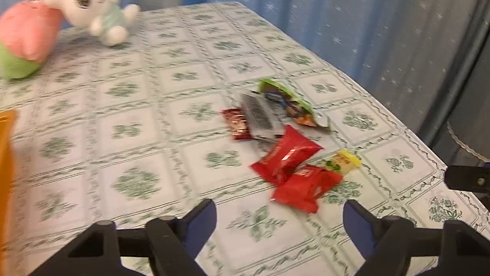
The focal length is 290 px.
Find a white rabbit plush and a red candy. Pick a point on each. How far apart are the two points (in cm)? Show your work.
White rabbit plush: at (89, 4), depth: about 39.5 cm
Red candy: at (294, 147), depth: about 29.5 cm
Difference in the image plane: about 43.8 cm
Depth difference = 39.5 - 29.5 = 10.0 cm
Distance = sqrt(difference in the image plane^2 + depth difference^2) = sqrt(43.8^2 + 10.0^2) = 44.9 cm
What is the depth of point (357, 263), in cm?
24.3
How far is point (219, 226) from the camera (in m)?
0.254
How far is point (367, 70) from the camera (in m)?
1.168
